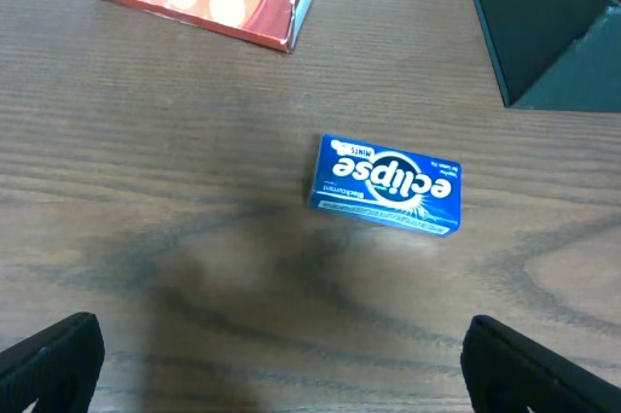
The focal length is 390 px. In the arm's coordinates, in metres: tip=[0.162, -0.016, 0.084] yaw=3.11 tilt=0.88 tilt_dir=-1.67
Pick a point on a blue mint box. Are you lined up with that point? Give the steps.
Blue mint box: pixel (390, 187)
Spot straight below the gripper: (260, 353)
Gap right in the image ≈ 0.063 m
Gap up in the image ≈ 0.078 m
Image right, in the arm's axes = (cos(yaw), sin(yaw)) = (cos(3.11), sin(3.11)) = (-1.000, 0.032)
Image up, in the arm's axes = (-sin(yaw), cos(yaw)) = (-0.032, -1.000)
Move = gap right × image right + gap up × image up = 0.063 × (-1.000, 0.032) + 0.078 × (-0.032, -1.000) = (-0.065, -0.076) m
Target = tip + move = (0.162, -0.016) + (-0.065, -0.076) = (0.097, -0.092) m
Length of the move = √((-0.065)² + (-0.076)²) = 0.100 m
Lined up (within 0.02 m)? 0.100 ≥ 0.02, so no
